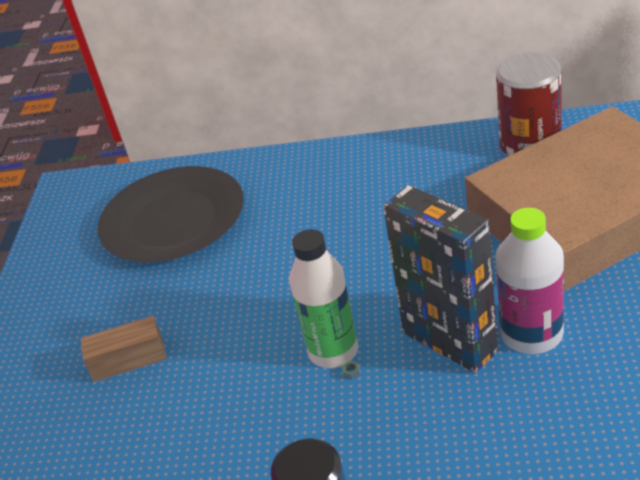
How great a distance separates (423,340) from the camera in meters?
0.946

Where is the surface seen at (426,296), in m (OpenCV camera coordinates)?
(0.100, 0.053, 0.895)

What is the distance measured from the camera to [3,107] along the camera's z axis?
2826mm

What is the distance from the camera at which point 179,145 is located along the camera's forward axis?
1.700 metres

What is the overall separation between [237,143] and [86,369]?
30.01 inches

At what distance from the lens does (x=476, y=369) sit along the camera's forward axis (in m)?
0.909

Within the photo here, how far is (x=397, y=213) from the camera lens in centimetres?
85.0

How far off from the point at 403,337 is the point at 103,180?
51.1cm

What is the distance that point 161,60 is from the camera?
158.7 cm

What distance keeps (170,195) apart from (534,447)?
0.580 m

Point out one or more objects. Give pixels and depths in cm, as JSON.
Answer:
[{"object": "plate", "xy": [170, 214], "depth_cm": 117.7}]

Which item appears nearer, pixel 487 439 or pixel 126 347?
pixel 487 439

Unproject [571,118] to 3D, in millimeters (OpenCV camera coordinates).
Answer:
(316, -153, 1197)

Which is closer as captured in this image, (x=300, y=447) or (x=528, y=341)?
(x=300, y=447)

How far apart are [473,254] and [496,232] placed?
0.231m

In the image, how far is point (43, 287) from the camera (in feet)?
3.666

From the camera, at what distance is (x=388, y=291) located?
101.7 centimetres
